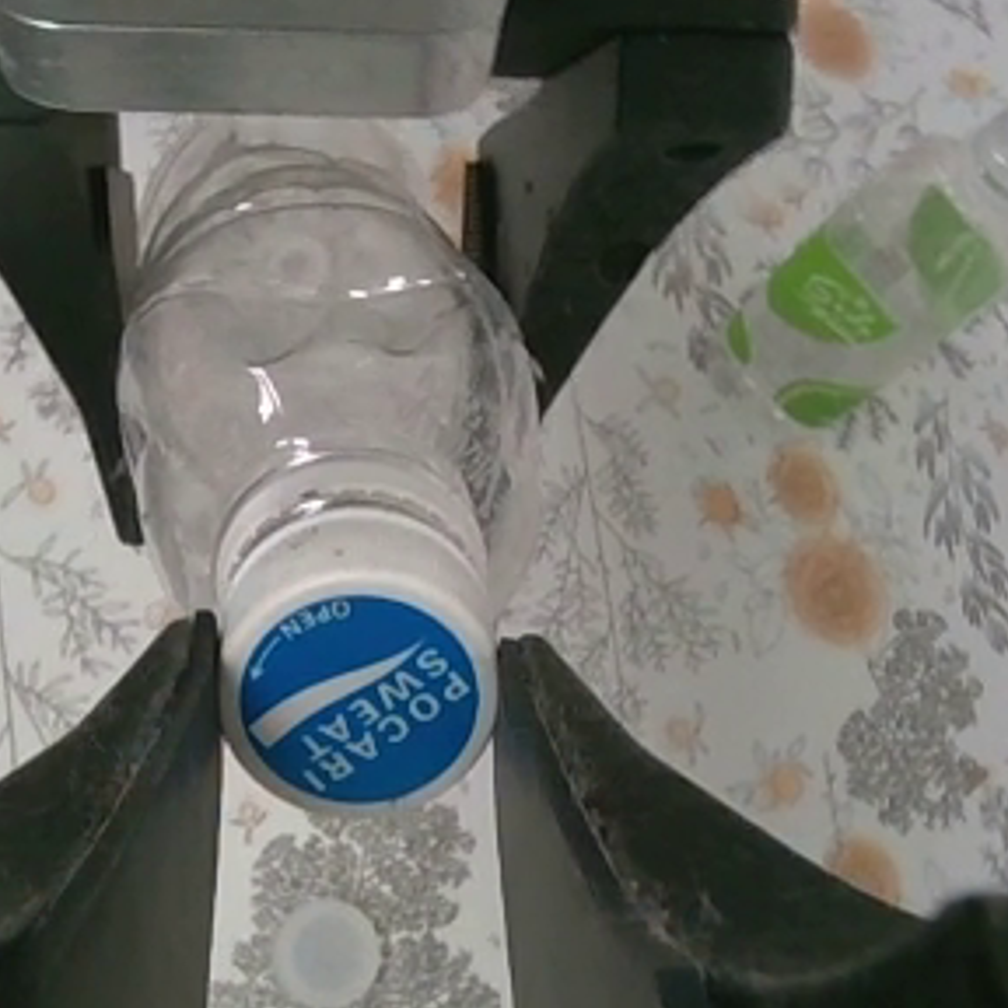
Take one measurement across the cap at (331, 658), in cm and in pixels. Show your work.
Real size ~ 2.7 cm
Opposite edges: (222, 658), (495, 658)
Size in the image = 495 - 222 = 273 px
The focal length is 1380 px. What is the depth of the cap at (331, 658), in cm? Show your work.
Depth = focal length * real size / size in the image = 1380 * 2.7 / 273 = 13.6 cm
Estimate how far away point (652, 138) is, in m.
0.17
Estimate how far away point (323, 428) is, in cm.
16.6
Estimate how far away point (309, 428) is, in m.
0.17
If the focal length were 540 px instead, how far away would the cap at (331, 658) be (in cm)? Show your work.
Depth = focal length * real size / size in the image = 540 * 2.7 / 273 = 5.3 cm
